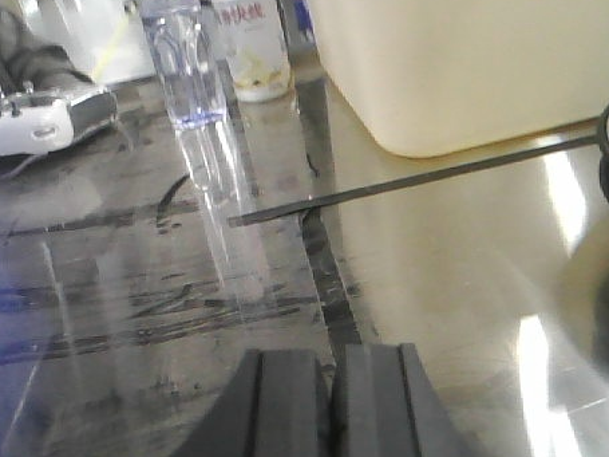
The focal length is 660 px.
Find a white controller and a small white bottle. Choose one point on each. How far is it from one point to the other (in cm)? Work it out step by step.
White controller: pixel (23, 118), depth ≈ 60.8 cm
Small white bottle: pixel (246, 31), depth ≈ 67.1 cm
Offset across the image ≈ 21.9 cm
Depth offset = 67.1 - 60.8 = 6.3 cm
Distance = sqrt(offset across the image^2 + depth offset^2) = sqrt(21.9^2 + 6.3^2) = 22.8 cm
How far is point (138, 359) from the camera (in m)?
0.354
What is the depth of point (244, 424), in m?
0.088
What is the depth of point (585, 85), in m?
0.492
